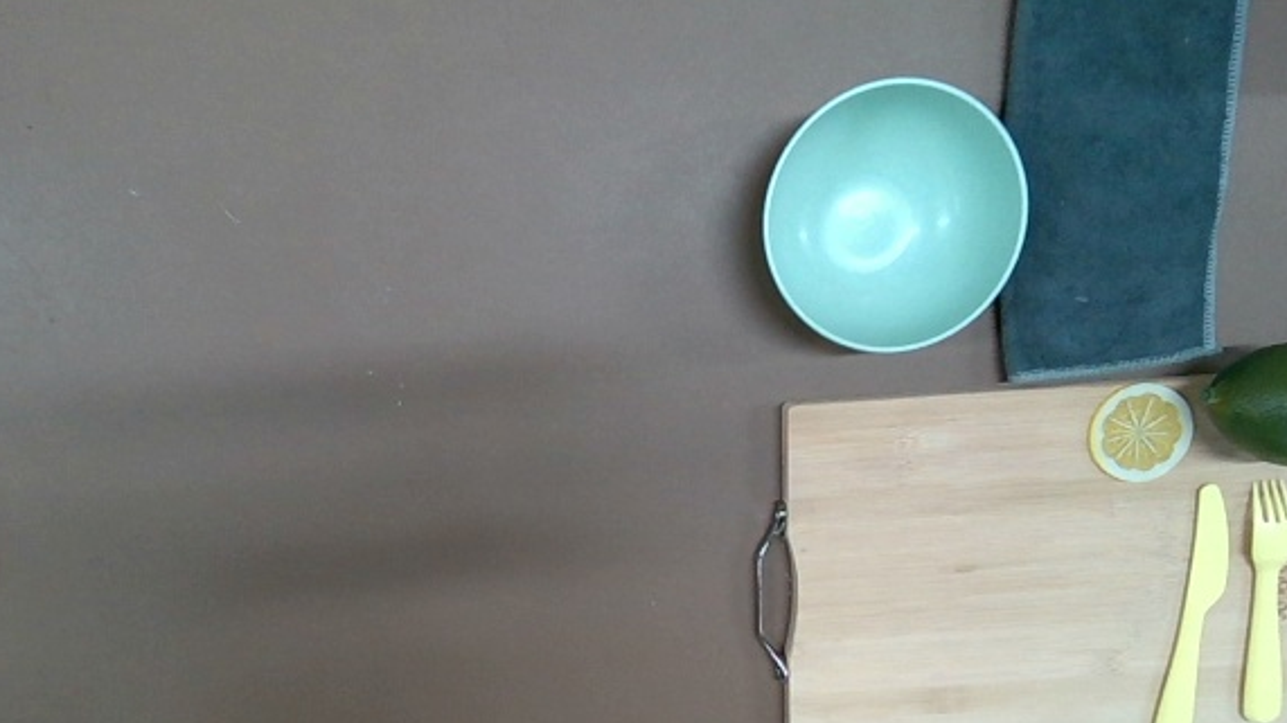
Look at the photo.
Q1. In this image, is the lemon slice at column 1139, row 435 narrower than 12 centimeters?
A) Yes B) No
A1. A

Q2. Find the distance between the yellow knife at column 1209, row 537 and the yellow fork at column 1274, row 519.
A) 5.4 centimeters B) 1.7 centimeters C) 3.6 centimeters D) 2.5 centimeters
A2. C

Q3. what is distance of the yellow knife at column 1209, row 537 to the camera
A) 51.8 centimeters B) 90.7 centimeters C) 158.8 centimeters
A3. A

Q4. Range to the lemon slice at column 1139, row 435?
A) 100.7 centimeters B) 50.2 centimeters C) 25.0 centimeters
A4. B

